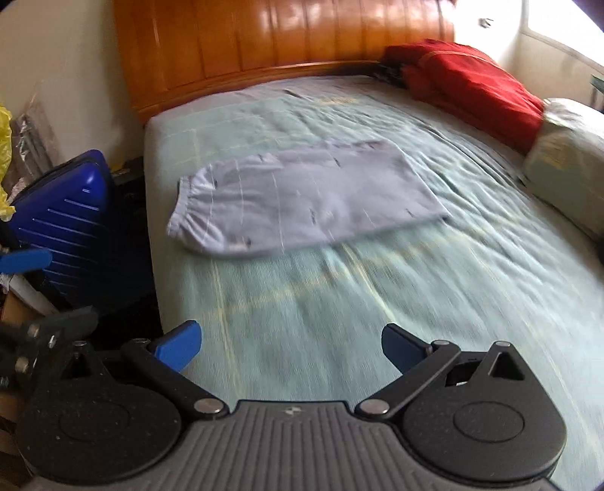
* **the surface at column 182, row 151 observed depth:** 495 millimetres
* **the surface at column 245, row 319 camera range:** 256 millimetres
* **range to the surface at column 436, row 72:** 634 millimetres
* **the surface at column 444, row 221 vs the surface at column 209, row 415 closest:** the surface at column 209, row 415
